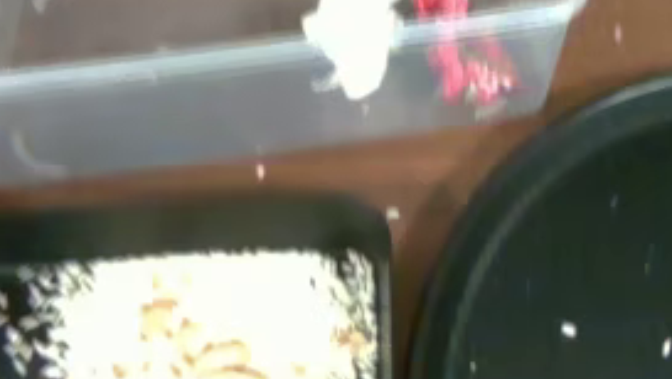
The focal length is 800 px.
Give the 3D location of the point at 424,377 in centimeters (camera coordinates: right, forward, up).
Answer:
(3.9, 34.7, -8.1)

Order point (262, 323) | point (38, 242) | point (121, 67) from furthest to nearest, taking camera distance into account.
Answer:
point (38, 242)
point (262, 323)
point (121, 67)

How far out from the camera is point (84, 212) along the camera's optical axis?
384 millimetres

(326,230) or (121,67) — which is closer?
(121,67)

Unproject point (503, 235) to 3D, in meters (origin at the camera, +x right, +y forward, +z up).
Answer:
(0.082, 0.382, -0.022)

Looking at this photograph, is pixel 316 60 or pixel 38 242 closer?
pixel 316 60

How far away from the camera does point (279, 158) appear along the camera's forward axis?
424 millimetres

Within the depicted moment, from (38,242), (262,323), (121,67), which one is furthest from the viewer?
(38,242)

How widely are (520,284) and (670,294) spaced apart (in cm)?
7.1

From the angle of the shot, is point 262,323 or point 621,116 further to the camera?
point 621,116

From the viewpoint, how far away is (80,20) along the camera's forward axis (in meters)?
0.486

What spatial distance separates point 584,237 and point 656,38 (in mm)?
141

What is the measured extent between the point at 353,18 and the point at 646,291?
195 millimetres

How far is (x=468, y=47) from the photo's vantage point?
0.348m

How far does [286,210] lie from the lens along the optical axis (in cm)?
37.6

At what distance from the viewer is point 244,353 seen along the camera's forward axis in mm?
356

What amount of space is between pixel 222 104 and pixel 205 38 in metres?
0.108

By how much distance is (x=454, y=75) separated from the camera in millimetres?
371

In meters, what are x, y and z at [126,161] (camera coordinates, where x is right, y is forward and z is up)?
(-0.101, 0.418, 0.015)

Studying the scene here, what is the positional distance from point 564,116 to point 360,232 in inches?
4.71

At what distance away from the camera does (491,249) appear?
378mm

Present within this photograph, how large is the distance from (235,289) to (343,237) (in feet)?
0.178

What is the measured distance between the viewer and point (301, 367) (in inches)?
14.09
